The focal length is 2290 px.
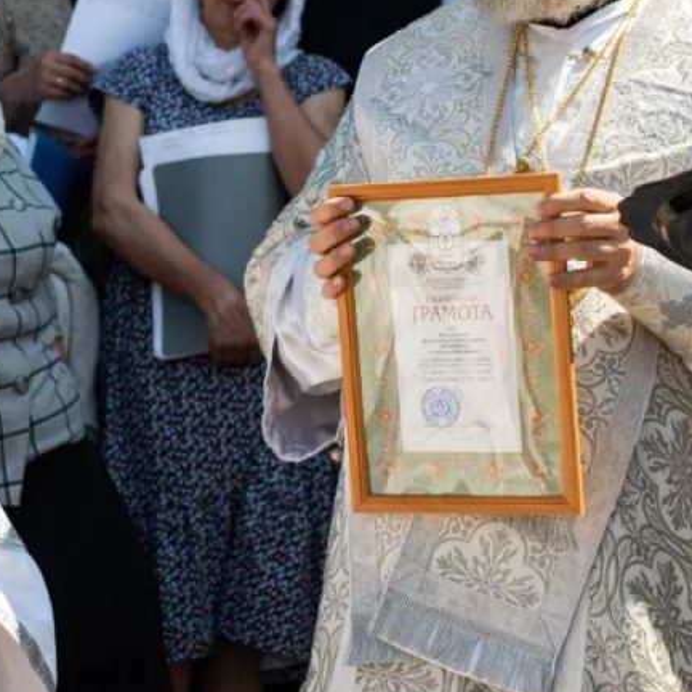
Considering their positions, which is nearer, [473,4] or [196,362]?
[473,4]

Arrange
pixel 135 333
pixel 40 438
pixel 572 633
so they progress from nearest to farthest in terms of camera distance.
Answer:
pixel 572 633 → pixel 40 438 → pixel 135 333

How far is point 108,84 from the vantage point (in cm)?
546

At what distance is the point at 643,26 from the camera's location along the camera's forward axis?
142 inches

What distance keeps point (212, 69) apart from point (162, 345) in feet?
2.23

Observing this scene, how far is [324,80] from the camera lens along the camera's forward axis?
5402mm

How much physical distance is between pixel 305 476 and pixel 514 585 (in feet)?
6.21

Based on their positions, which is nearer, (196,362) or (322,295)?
(322,295)

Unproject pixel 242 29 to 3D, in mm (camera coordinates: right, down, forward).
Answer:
(-241, -742, 5333)

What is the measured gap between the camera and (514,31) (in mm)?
3694

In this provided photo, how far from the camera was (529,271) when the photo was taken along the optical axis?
128 inches

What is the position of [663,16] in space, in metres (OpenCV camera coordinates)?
(0.50, -0.52, 3.62)

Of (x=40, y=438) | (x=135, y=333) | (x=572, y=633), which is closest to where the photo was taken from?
(x=572, y=633)

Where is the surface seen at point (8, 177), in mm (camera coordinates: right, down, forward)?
(-673, -337, 4524)

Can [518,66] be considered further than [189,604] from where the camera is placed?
No

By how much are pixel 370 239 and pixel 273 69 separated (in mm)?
1993

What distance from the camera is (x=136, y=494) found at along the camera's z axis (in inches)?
205

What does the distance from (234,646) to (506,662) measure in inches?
76.4

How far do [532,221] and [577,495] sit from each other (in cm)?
38

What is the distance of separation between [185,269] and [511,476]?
198 cm

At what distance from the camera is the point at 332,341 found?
356 cm

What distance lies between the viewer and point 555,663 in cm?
326

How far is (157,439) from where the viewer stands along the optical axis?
17.1 ft
